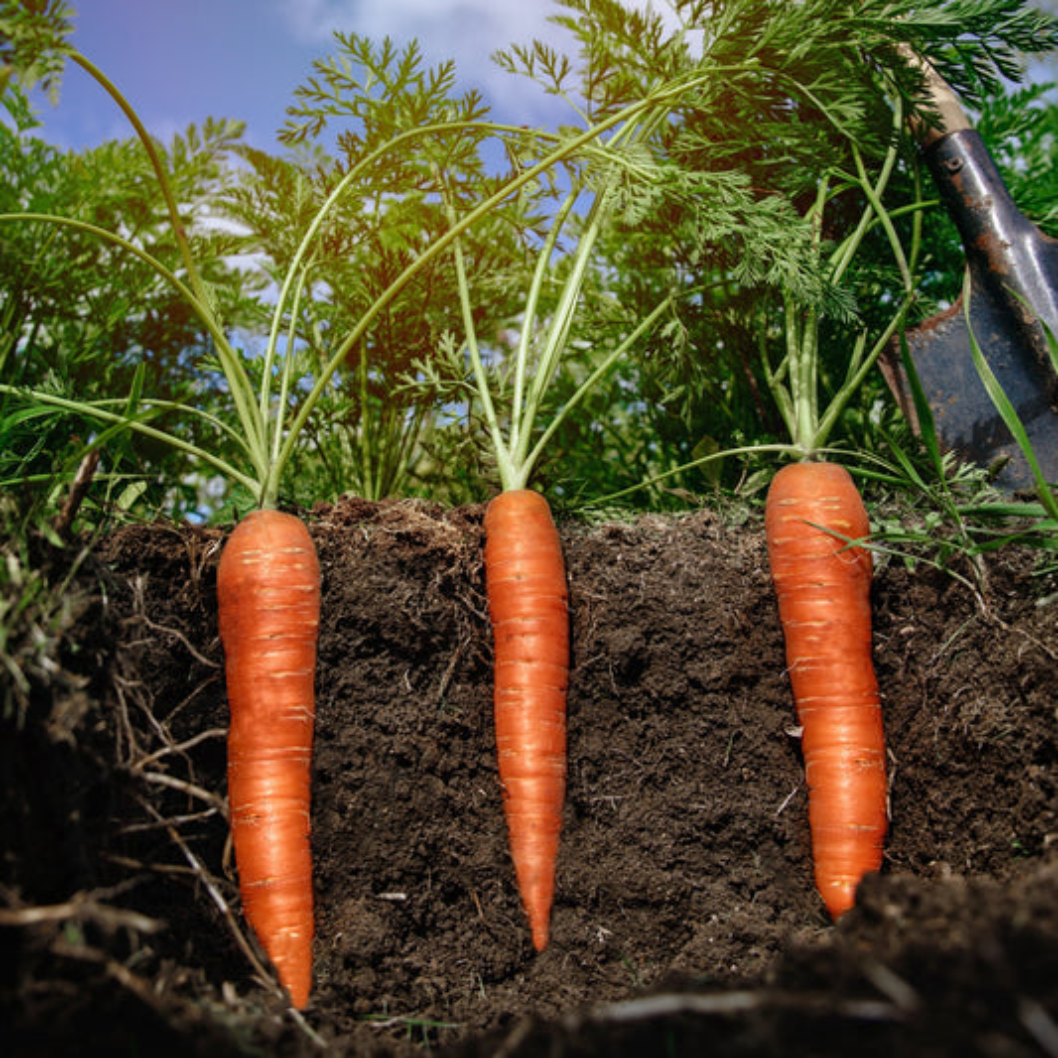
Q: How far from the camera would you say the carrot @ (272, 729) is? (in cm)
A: ~42.3cm
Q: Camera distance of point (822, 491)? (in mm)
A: ~458mm
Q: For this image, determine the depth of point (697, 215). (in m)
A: ~0.459m
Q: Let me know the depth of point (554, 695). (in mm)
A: ~447mm
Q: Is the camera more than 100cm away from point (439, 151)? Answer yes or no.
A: no
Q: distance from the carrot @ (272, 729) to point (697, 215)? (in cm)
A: ~26.2cm
